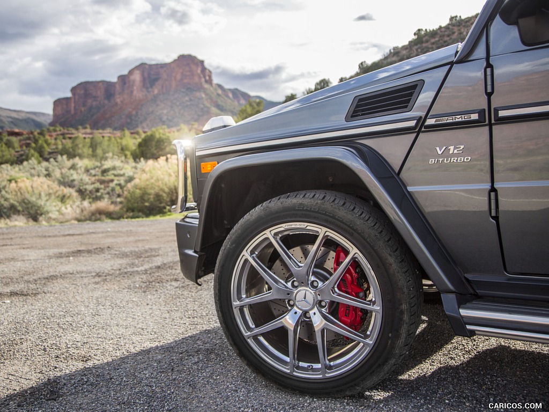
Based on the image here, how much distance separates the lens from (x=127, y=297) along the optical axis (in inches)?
157

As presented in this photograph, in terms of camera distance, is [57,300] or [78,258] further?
[78,258]

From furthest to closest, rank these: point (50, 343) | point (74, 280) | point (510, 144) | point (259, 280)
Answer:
point (74, 280) → point (50, 343) → point (259, 280) → point (510, 144)

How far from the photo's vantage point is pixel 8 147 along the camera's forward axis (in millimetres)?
59812

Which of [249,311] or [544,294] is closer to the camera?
[544,294]

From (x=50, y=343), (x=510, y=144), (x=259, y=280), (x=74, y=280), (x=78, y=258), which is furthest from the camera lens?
(x=78, y=258)

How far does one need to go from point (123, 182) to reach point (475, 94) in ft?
56.6

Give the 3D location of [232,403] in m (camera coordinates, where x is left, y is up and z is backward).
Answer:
(0.20, -0.97, -2.03)

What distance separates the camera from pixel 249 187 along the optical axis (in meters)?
2.65

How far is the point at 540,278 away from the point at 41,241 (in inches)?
320

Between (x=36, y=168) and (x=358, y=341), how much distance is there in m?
28.0

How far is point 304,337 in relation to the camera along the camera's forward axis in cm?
218

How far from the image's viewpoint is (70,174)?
20.1m

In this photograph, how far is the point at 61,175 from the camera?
2161 cm

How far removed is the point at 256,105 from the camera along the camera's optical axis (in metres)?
32.2

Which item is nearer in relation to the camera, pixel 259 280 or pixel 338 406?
pixel 338 406

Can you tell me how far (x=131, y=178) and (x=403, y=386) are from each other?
16857 millimetres

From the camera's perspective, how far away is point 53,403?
82.9 inches

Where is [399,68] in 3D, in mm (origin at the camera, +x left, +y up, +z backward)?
(-594, 650, -1966)

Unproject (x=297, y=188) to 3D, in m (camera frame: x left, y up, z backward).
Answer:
(-0.15, 0.11, -2.62)

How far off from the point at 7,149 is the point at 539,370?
61438 millimetres

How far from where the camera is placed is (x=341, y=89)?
2.11 meters

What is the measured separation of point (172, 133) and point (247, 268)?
4563cm
